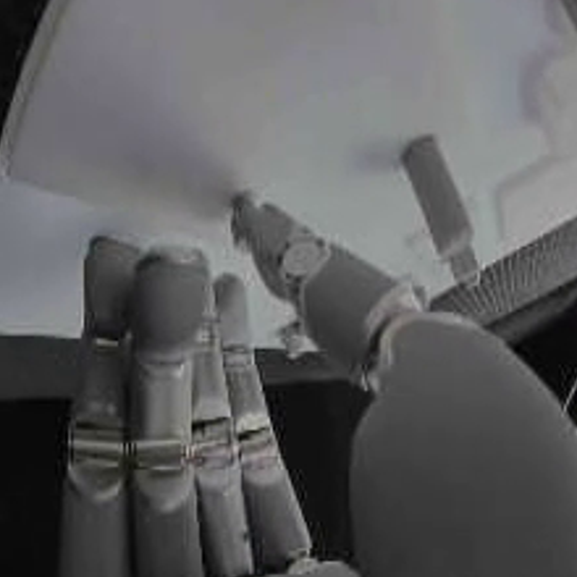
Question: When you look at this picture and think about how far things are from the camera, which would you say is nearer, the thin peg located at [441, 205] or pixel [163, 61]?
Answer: pixel [163, 61]

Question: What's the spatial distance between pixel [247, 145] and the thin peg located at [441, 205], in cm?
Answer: 7.6

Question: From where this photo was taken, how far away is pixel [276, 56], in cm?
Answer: 10.6

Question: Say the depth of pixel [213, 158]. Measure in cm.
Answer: 13.3

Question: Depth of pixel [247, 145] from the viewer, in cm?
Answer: 13.4

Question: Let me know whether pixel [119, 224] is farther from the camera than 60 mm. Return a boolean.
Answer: true

